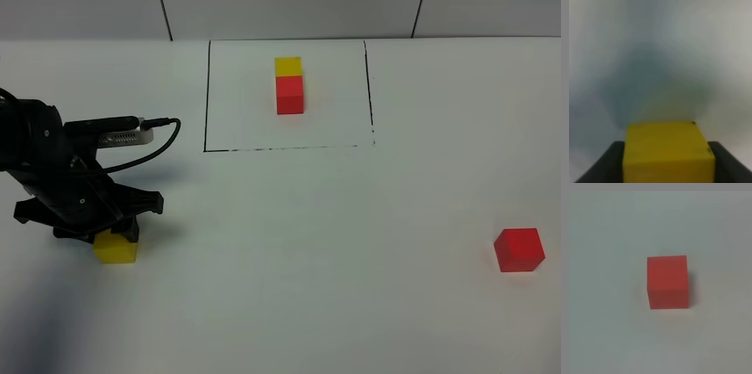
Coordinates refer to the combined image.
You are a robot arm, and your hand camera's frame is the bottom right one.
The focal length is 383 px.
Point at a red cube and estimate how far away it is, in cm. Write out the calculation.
Position in the image: (668, 281)
Opposite edges: (667, 256), (668, 308)
Size in pixels = √((668 − 667)² + (308 − 256)²) = 52 px
Real size ≈ 5.3 cm
Distance = focal length × real size / size in pixels = 383 × 5.3 / 52 = 39.0 cm
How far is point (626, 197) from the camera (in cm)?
50.3
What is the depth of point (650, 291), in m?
0.372
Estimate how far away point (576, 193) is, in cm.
52.3
